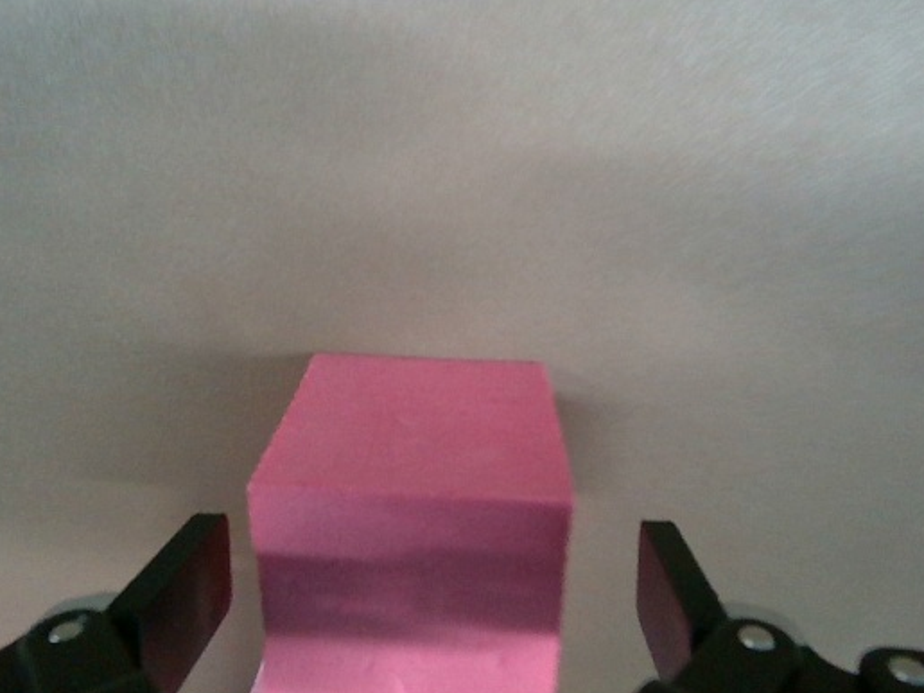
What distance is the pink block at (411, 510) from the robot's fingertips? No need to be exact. That's about 5 centimetres.
